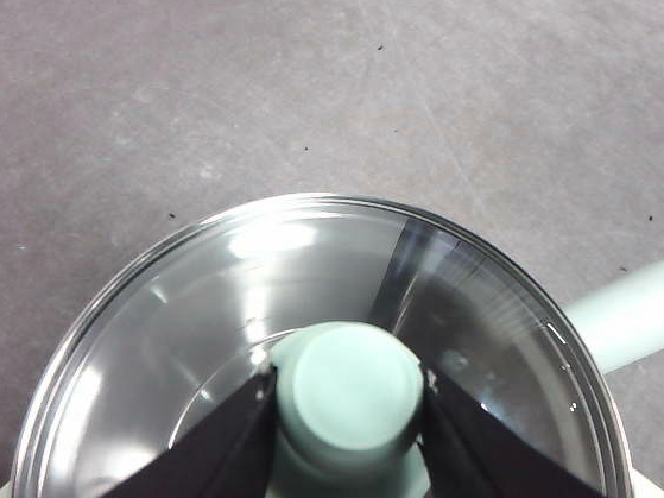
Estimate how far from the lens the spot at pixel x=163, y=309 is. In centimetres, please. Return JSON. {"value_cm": 16.4}
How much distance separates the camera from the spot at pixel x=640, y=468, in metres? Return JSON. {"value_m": 0.288}
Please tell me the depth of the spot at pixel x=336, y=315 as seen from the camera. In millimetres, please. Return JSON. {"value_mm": 183}
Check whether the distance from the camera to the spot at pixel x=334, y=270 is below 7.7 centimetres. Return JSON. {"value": false}
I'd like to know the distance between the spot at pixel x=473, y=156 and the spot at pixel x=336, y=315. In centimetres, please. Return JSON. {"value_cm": 25.1}
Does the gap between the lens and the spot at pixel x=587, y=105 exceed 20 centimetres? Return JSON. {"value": true}
